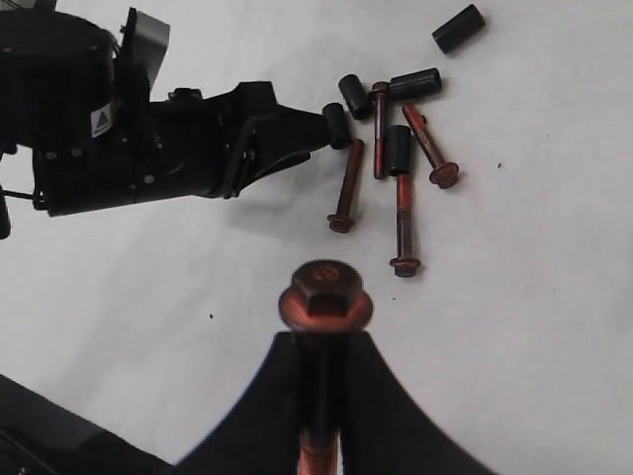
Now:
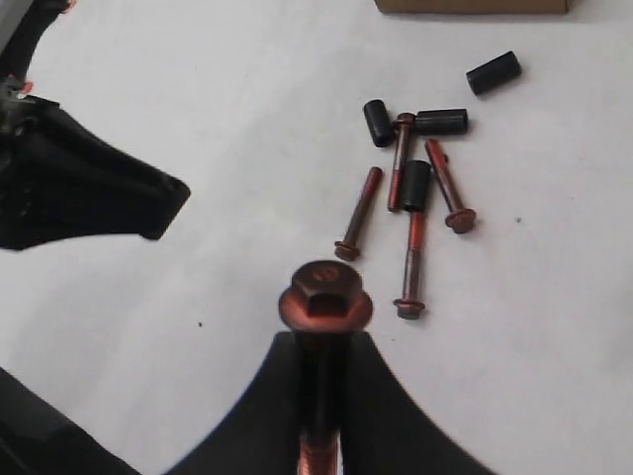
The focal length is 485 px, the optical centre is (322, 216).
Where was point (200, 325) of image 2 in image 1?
[211, 316]
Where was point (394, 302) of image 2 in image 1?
[390, 262]
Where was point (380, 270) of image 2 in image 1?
[374, 236]
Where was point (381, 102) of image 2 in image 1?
[354, 76]
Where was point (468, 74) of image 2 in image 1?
[434, 34]
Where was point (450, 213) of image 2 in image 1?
[433, 169]
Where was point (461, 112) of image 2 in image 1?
[432, 71]
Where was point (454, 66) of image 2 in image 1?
[417, 29]
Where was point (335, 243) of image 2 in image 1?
[328, 217]
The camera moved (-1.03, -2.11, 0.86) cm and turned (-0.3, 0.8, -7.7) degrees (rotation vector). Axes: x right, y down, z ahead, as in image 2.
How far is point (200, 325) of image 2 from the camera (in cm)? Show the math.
Same point in image 1: (211, 316)
Lens distortion: small
With the camera's turn undone = (211, 316) rotated by (0.3, -0.8, 7.7) degrees = (192, 297)
Disparity in y = 297 - 325 = -28 px
Pixels from centre = 297 - 216 = 81 px
Depth = (focal length * move down - pixels from centre * move ahead) / disparity = (485 * (-2.11) - 81 * 0.86) / (-28) = (-1023.35 - 69.66) / (-28) = -1093.01 / (-28) = 39.0 cm
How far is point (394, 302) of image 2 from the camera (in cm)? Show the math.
Same point in image 1: (390, 262)
Lens distortion: small
With the camera's turn undone = (390, 262) rotated by (0.3, -0.8, 7.7) degrees = (377, 268)
Disparity in y = 268 - 302 = -34 px
Pixels from centre = 268 - 216 = 52 px
Depth = (focal length * move down - pixels from centre * move ahead) / disparity = (485 * (-2.11) - 52 * 0.86) / (-34) = (-1023.35 - 44.72) / (-34) = -1068.07 / (-34) = 31.4 cm
